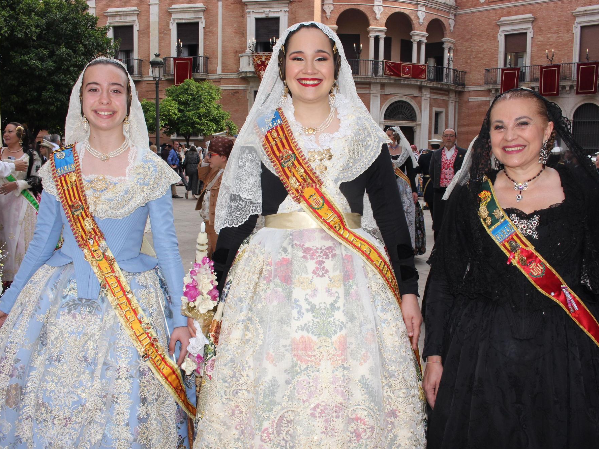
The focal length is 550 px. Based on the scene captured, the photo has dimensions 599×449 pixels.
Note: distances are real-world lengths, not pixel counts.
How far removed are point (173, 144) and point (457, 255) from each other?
2199 centimetres

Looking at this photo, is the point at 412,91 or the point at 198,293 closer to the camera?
the point at 198,293

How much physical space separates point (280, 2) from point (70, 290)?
999 inches

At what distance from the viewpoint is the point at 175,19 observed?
26430 millimetres

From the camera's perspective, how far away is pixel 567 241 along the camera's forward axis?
1965 millimetres

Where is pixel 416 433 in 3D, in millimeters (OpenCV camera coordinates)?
(433, 776, 2020)

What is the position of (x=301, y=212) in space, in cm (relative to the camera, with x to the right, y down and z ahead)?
(1, -5, 226)

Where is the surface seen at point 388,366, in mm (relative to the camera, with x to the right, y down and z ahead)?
(331, 530, 2031)

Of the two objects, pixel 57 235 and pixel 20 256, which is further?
pixel 20 256

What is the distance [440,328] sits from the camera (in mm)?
2141

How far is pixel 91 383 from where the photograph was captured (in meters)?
2.12

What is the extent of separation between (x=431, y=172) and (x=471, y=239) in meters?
5.88

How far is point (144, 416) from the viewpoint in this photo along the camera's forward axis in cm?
214

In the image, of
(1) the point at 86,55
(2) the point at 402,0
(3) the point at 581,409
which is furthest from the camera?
(2) the point at 402,0

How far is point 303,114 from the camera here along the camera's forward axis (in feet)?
7.93

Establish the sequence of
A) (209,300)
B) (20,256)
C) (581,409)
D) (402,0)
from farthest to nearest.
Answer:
(402,0)
(20,256)
(209,300)
(581,409)

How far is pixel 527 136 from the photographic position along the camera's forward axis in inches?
79.7

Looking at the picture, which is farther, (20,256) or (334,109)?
(20,256)

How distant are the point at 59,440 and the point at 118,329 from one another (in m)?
0.45

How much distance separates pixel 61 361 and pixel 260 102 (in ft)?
4.52

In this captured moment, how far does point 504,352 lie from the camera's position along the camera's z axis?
6.39 ft

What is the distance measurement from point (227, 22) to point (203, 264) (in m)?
25.9

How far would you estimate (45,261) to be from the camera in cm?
246
